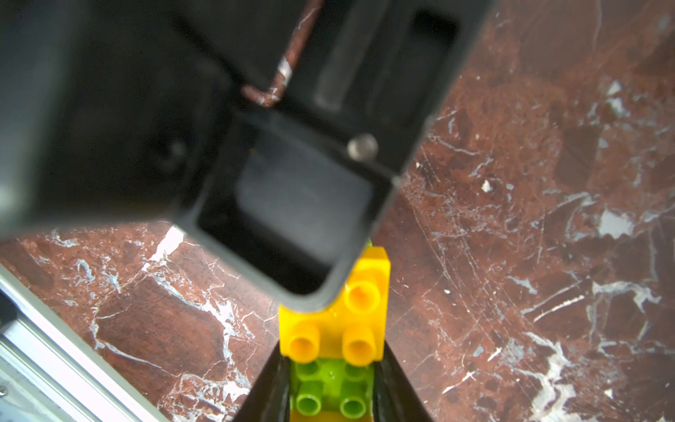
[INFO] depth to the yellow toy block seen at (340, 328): 7.6 cm
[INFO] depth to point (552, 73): 12.1 cm
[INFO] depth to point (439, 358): 16.6 cm
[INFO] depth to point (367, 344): 7.6 cm
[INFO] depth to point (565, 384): 16.6 cm
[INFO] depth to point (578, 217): 13.8 cm
